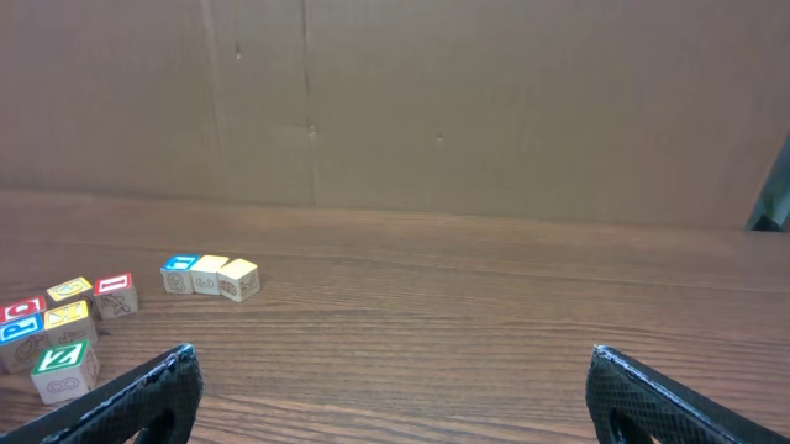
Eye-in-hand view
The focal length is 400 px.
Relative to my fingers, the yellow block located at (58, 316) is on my left.
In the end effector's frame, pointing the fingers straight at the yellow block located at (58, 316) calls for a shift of 29.2 centimetres to the left and 14.9 centimetres down.
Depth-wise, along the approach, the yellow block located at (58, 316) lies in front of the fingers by 20.6 centimetres.
